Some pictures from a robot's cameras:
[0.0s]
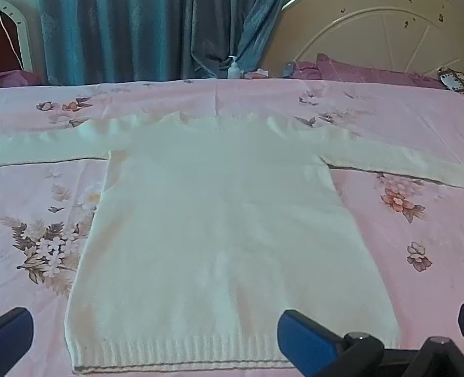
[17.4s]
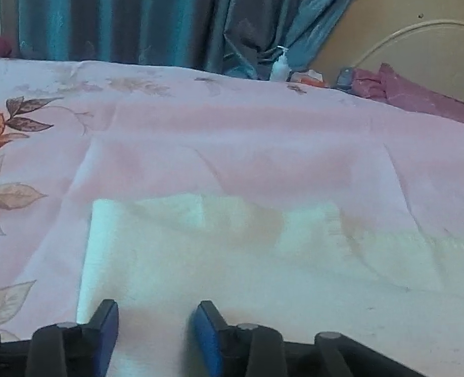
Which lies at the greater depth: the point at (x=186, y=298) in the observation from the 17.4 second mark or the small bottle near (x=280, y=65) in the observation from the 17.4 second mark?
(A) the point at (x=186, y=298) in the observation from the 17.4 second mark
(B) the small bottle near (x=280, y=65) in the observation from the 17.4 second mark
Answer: B
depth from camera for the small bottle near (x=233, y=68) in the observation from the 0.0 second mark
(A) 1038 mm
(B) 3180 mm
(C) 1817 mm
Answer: C
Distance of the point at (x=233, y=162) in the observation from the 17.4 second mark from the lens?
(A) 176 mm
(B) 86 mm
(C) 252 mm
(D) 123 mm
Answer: C
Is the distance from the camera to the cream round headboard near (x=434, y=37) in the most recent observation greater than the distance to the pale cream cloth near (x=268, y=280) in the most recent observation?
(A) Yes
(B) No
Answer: A
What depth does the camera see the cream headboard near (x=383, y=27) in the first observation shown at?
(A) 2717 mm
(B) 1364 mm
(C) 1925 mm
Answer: C
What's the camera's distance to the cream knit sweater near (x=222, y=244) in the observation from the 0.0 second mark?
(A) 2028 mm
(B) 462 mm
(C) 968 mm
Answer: B
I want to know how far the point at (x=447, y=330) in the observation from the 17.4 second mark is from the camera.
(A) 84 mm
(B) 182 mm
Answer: B
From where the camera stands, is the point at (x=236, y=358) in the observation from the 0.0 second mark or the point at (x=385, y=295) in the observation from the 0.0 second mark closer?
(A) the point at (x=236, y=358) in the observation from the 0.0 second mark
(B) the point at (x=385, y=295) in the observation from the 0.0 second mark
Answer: A
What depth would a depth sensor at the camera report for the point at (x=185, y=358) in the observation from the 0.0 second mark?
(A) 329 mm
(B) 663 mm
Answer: A
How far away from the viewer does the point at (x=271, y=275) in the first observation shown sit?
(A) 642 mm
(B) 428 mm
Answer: B
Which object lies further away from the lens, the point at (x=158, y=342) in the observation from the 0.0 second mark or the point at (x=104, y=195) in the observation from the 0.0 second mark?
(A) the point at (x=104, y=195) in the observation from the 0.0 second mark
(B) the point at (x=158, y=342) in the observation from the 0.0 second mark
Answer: A
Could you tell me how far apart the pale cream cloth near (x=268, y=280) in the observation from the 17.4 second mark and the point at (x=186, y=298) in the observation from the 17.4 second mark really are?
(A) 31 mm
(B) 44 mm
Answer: B
